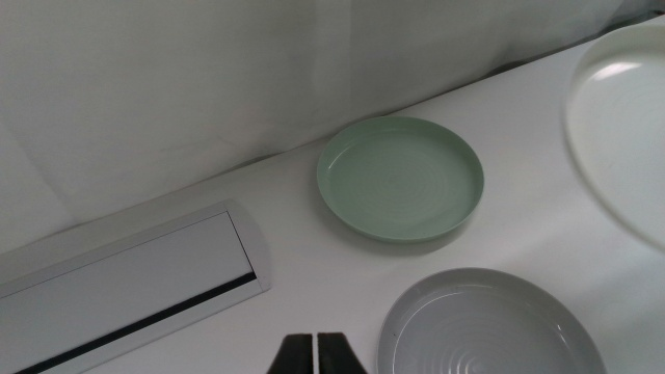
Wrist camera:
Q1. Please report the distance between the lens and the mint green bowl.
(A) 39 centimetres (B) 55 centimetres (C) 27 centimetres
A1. B

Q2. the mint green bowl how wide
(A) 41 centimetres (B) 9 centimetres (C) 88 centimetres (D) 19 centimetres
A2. D

